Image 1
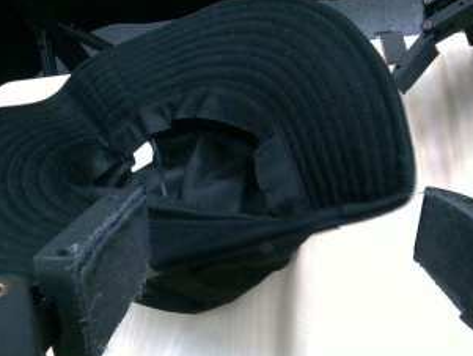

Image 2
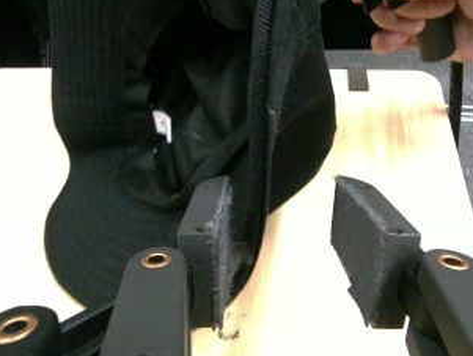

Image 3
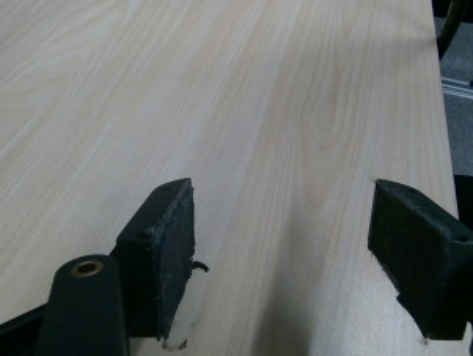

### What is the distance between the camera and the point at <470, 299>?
0.069 meters.

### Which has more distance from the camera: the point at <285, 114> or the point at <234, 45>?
The point at <234, 45>.

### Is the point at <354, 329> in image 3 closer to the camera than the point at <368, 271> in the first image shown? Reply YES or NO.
YES.

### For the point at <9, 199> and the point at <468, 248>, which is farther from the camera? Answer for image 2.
The point at <9, 199>.

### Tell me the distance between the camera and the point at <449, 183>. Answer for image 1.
0.253 meters.

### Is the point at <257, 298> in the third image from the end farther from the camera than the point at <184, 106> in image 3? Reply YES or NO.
YES.

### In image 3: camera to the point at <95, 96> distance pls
0.207 meters.

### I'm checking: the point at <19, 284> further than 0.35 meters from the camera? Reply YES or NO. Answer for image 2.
NO.

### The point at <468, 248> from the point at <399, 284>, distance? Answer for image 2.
0.210 meters.

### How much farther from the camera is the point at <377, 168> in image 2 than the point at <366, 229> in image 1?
0.042 meters.

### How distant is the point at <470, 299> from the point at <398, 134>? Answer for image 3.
0.142 meters.

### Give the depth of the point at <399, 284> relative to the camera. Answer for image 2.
0.074 meters.

